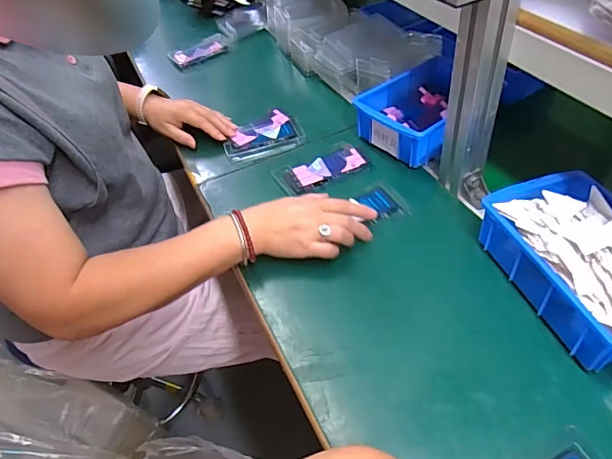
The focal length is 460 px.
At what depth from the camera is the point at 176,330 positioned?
72.8 centimetres

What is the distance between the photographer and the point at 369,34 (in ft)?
2.496

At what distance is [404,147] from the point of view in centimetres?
63.6

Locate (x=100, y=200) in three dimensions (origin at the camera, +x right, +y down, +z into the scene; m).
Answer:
(-0.251, -0.036, 0.560)

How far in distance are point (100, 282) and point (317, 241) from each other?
236 millimetres

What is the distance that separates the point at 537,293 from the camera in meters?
0.466

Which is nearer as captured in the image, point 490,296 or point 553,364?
point 553,364

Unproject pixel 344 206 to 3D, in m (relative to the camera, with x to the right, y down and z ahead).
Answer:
(0.046, -0.027, 0.549)

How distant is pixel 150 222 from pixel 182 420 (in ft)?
2.017

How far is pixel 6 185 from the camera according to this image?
434mm

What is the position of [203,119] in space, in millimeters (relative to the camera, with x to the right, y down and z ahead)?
(-164, -176, 735)

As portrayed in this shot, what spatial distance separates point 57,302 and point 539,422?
1.510 ft

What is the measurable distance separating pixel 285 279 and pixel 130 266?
175 mm

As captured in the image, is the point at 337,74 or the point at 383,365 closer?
the point at 383,365

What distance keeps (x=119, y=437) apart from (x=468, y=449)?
1.887ft

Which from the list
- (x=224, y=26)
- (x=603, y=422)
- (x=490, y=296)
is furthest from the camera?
(x=224, y=26)

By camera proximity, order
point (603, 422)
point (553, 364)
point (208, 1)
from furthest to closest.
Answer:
point (208, 1)
point (553, 364)
point (603, 422)

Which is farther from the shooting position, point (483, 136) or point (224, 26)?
point (224, 26)

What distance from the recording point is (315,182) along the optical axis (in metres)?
0.643

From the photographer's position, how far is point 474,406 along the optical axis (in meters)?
0.420

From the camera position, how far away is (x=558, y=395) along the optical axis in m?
0.420

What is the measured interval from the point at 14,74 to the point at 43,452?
1.937 ft

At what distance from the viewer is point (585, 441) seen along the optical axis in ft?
1.274
